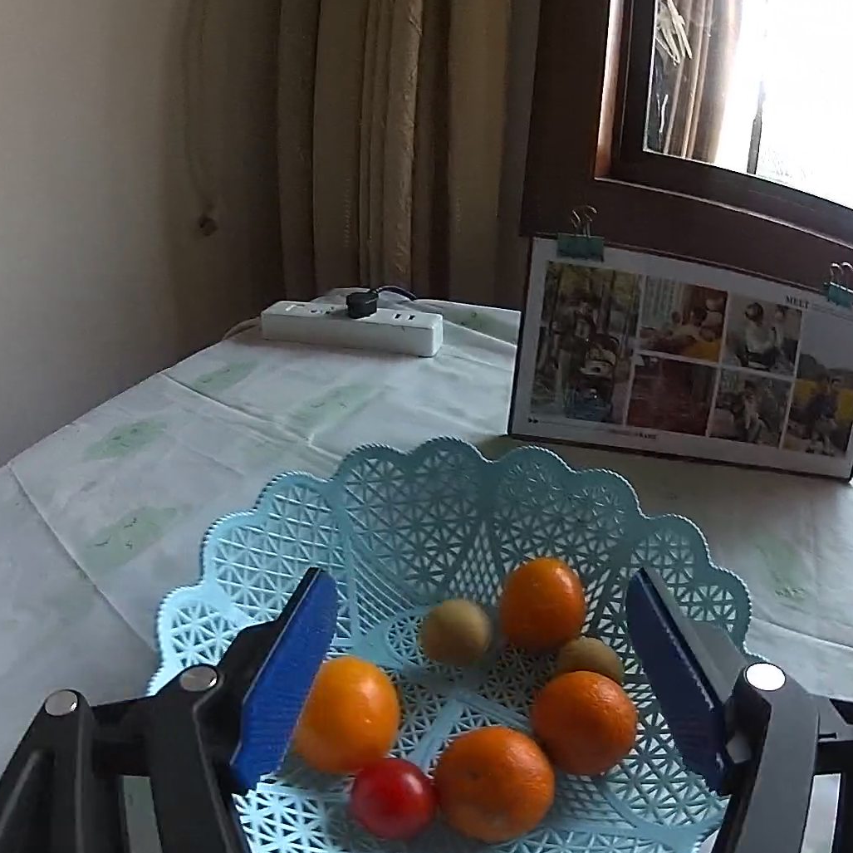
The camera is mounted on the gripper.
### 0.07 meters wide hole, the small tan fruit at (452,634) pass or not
Yes

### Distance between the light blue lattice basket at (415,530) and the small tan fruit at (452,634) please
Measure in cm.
That's roughly 6.8 centimeters.

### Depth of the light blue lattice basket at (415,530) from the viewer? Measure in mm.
Roughly 244 millimeters from the viewpoint.

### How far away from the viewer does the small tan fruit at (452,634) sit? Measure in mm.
The camera is 187 millimeters from the small tan fruit at (452,634).

